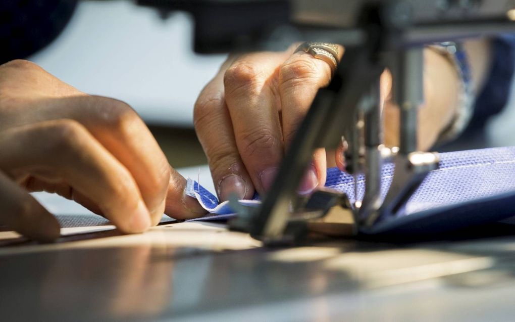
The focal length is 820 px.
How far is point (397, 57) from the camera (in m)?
0.253
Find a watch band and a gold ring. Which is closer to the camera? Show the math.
Watch band: at (465, 89), depth ≈ 49.7 cm
Gold ring: at (322, 52), depth ≈ 37.9 cm
Comparison: 37.9 < 49.7
Closer: gold ring
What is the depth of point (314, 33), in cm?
24.9
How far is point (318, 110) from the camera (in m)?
0.253
